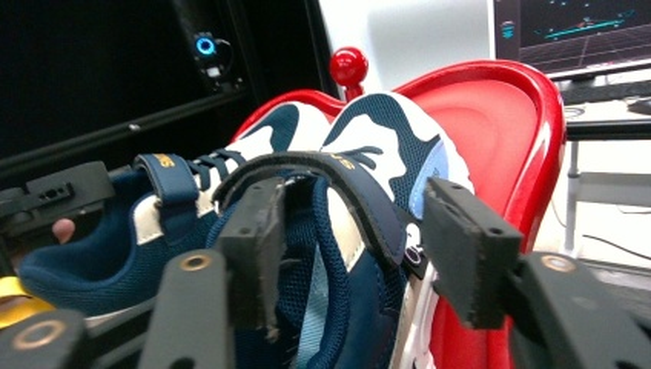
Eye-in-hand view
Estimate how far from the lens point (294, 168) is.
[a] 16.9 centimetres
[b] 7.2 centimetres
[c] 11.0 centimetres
c
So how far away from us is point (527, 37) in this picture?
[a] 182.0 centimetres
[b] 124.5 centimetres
b
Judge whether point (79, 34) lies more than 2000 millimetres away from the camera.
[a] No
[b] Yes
a
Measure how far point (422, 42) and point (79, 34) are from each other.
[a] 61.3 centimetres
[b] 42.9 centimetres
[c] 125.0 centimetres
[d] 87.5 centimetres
c
